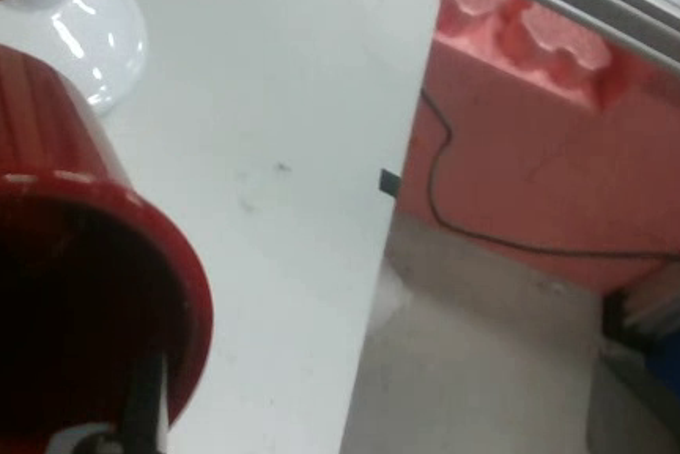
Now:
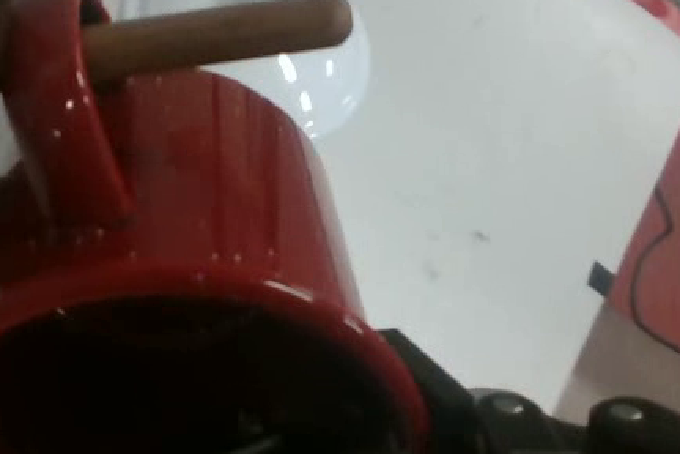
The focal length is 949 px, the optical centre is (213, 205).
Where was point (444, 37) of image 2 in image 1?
[215, 0]
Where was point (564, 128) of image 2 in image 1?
[334, 62]
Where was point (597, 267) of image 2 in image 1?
[384, 173]
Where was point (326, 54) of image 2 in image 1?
[104, 26]
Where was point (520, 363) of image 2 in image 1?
[336, 268]
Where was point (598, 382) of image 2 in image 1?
[431, 293]
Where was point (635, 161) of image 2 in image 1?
[399, 79]
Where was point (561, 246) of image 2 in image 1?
[351, 163]
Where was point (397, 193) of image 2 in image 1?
[202, 145]
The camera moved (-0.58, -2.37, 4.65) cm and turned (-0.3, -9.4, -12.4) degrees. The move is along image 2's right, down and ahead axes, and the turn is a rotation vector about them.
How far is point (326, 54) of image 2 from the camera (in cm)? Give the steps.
In image 1: (104, 26)
Lens distortion: small
With the camera's turn undone = (104, 26) rotated by (0.3, 9.4, 12.4) degrees = (300, 19)
Parallax in y = 19 - 54 = -35 px
Pixels from centre = 19 - 205 = -186 px
Depth = (focal length × move down - pixels from centre × move ahead) / parallax = (949 × (-2.37) - (-186) × 4.65) / (-35) = (-2249.13 - (-864.9)) / (-35) = -1384.23 / (-35) = 39.5 cm
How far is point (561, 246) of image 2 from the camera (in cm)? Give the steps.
In image 1: (351, 163)
Lens distortion: small
With the camera's turn undone = (351, 163) rotated by (0.3, 9.4, 12.4) degrees = (521, 205)
Parallax in y = 205 - 246 = -41 px
Pixels from centre = 205 - 205 = 0 px
Depth = (focal length × move down - pixels from centre × move ahead) / parallax = (949 × (-2.37) - 0 × 4.65) / (-41) = (-2249.13 - 0) / (-41) = -2249.13 / (-41) = 54.9 cm
